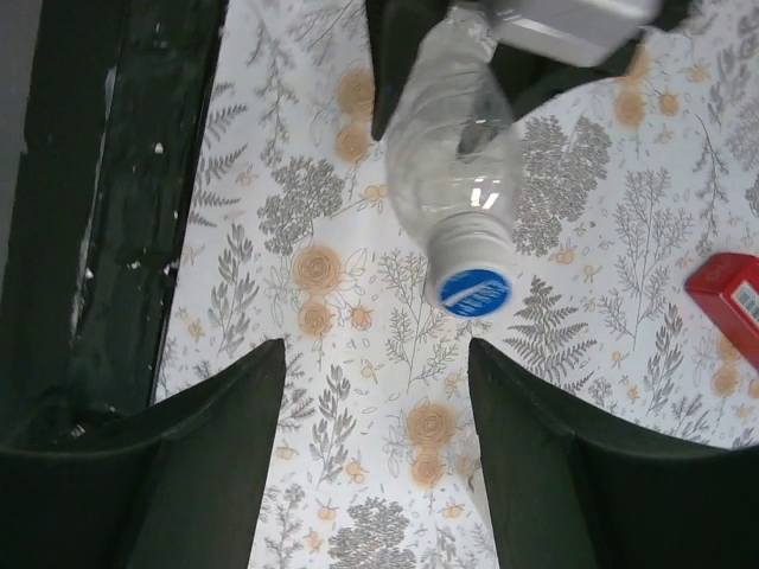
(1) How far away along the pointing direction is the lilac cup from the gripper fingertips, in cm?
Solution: not in view
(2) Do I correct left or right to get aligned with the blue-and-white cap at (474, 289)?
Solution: right
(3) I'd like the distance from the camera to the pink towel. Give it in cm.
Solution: pink towel not visible
